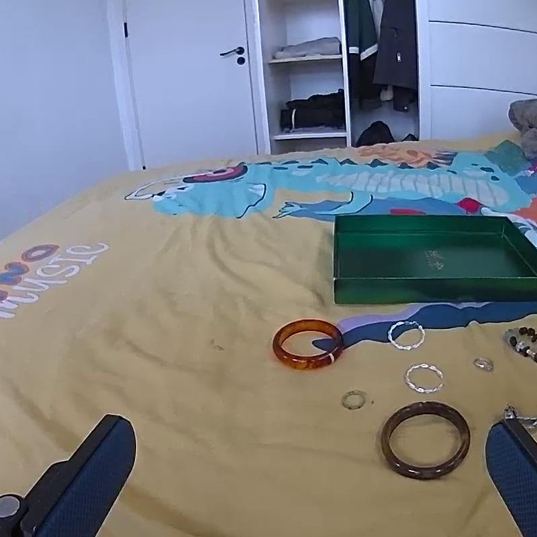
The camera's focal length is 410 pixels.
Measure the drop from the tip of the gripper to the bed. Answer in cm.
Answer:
About 17.9 centimeters
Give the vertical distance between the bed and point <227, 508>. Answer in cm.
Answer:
About 0.0 centimeters
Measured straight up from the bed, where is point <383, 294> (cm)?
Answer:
About 1.5 centimeters
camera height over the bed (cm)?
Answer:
About 27.8 centimeters
